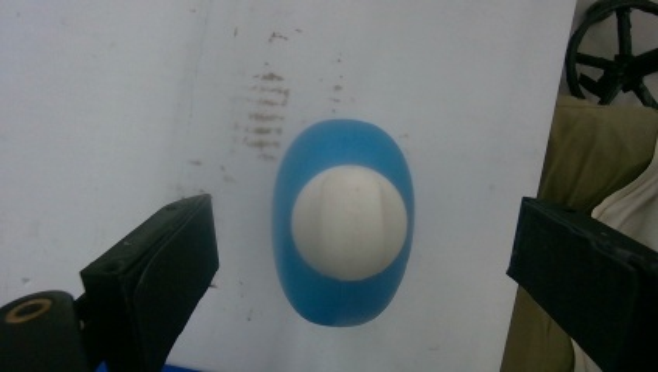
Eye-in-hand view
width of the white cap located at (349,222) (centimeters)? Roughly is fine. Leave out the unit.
3
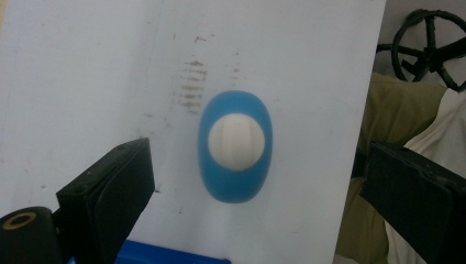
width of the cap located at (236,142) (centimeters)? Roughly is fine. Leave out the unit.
3
